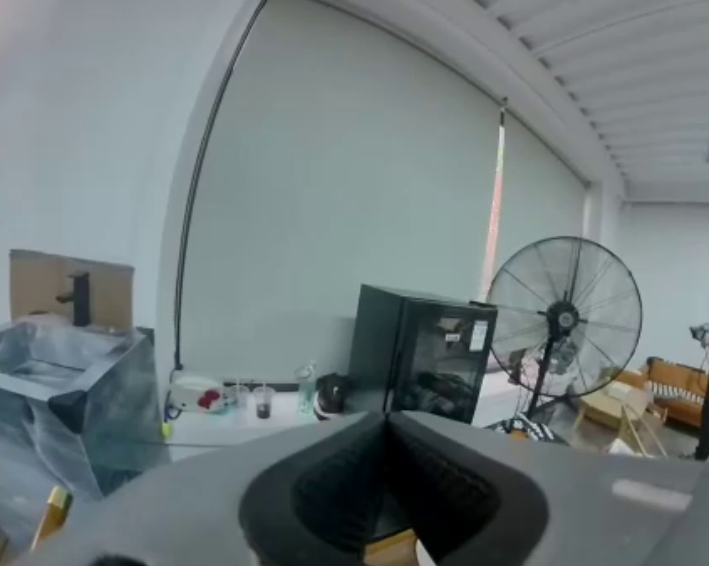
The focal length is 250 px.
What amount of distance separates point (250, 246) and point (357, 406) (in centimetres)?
83.6

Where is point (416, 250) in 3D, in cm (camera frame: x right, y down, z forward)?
(35.9, -19.3, 143.5)

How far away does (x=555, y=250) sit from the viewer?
3.506 ft

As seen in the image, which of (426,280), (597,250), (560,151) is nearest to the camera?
(597,250)

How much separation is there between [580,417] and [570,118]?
8.671 ft

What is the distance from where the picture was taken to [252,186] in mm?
1088

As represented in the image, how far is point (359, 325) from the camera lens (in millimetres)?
1045

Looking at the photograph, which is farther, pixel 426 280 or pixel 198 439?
pixel 426 280

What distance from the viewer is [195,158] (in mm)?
962

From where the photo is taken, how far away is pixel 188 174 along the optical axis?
937 millimetres

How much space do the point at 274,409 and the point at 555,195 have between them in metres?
2.945

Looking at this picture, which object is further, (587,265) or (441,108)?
(441,108)

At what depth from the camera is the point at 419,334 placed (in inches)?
28.45

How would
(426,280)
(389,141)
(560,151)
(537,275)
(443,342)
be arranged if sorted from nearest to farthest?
(443,342)
(537,275)
(389,141)
(426,280)
(560,151)

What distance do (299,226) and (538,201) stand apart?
6.825 ft

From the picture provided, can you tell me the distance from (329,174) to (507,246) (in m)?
1.430

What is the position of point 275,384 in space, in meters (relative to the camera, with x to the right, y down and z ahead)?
(-0.419, 0.527, 1.257)

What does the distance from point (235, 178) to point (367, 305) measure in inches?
32.08

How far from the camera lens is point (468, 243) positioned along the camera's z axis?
157.6 centimetres

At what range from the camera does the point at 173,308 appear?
39.90 inches

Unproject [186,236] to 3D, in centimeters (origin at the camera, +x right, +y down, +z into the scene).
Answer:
(-73.6, -20.1, 101.5)

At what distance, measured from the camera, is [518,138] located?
1.699 m

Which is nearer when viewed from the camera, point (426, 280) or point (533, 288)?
point (533, 288)
